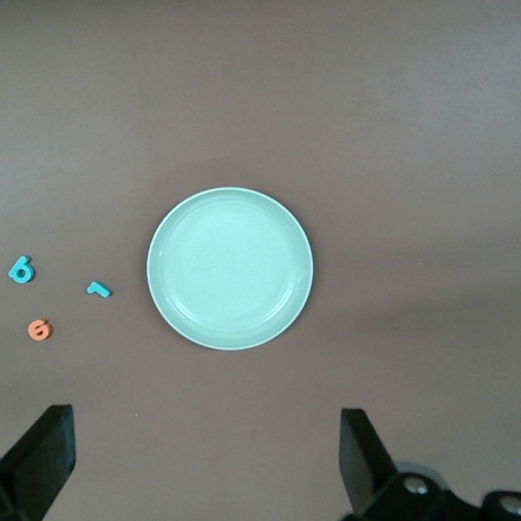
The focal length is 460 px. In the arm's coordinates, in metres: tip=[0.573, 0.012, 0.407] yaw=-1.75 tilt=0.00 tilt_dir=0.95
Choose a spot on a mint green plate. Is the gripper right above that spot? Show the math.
Mint green plate: at (229, 268)
Going straight down, the gripper lands at: (231, 263)
Gap right in the image ~ -0.002 m
Gap up in the image ~ -0.006 m
Image right, in the arm's axes = (cos(yaw), sin(yaw)) = (cos(-1.75), sin(-1.75)) = (-0.178, -0.984)
Image up, in the arm's axes = (-sin(yaw), cos(yaw)) = (0.984, -0.178)
Move = gap right * image right + gap up * image up = -0.002 * (-0.178, -0.984) + (-0.006) * (0.984, -0.178) = (-0.006, 0.003) m
Goal = tip + move = (0.573, 0.012) + (-0.006, 0.003) = (0.567, 0.015) m
Distance to move = sqrt((-0.006)**2 + 0.003**2) = 0.007 m
Lined up (within 0.02 m)? 0.007 < 0.02, so yes
